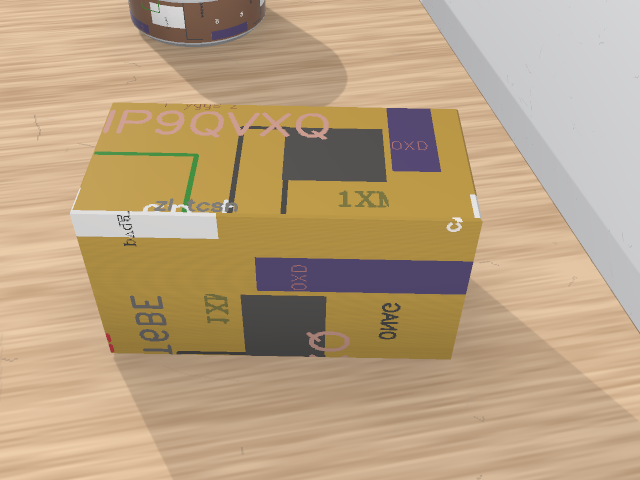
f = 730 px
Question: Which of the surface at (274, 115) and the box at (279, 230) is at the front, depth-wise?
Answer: The box at (279, 230)

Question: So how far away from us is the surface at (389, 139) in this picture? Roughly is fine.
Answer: 254 mm

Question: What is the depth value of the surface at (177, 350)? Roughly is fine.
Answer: 271 mm

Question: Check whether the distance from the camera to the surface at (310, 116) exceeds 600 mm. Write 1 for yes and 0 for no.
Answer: 0

